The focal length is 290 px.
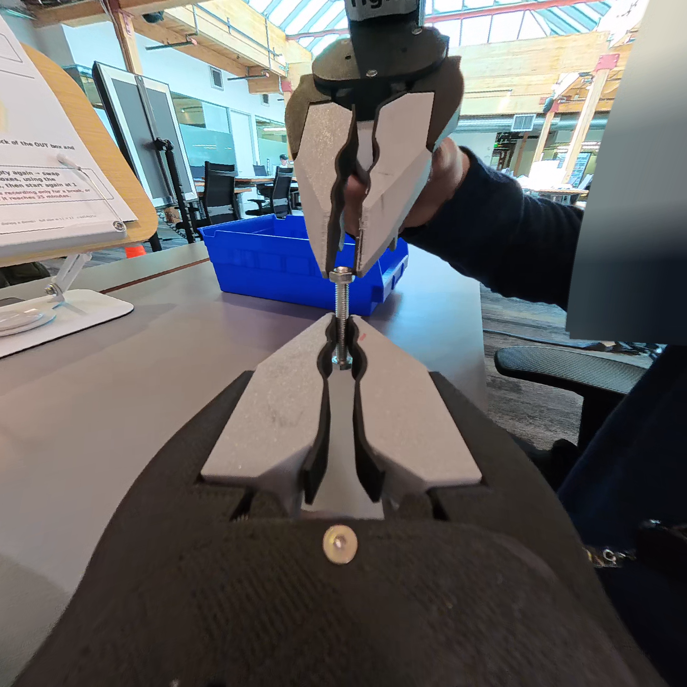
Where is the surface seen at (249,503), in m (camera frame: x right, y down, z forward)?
(-0.020, 0.034, 0.060)

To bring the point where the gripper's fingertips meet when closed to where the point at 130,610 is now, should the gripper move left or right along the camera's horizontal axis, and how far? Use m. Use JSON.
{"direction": "left", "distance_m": 0.031}

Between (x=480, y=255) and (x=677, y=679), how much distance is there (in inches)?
11.93

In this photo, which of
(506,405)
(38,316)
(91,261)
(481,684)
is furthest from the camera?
(91,261)

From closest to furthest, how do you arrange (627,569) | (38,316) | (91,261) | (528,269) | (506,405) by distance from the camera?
1. (627,569)
2. (528,269)
3. (38,316)
4. (506,405)
5. (91,261)

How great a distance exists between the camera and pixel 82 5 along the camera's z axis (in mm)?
4325

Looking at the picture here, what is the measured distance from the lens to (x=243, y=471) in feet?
0.21

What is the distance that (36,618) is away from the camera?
0.13m

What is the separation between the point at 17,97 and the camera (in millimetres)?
314

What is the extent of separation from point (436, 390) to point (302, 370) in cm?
4.3

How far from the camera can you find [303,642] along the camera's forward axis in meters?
0.04

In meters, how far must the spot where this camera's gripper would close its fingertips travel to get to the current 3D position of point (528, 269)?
0.24

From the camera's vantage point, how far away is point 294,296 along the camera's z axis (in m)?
0.45

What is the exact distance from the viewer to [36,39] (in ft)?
15.57

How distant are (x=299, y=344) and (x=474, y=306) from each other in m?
0.43

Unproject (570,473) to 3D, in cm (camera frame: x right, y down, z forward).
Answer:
(22.9, 13.1, 29.0)

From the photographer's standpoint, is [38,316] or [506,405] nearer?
[38,316]

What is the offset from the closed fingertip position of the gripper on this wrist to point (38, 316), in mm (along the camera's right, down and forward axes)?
(-393, -20, 220)

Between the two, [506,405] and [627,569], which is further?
[506,405]

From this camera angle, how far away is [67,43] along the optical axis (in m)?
4.70

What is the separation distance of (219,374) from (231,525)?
0.26 metres

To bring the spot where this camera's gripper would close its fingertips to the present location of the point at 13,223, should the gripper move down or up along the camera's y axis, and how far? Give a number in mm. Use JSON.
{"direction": "up", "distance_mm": 103}

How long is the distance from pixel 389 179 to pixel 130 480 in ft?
0.78

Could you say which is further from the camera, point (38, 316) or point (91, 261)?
point (91, 261)

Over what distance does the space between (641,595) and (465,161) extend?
0.32 m

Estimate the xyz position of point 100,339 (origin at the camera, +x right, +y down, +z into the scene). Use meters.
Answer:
(-0.296, -0.005, 0.350)

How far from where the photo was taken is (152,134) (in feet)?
2.68
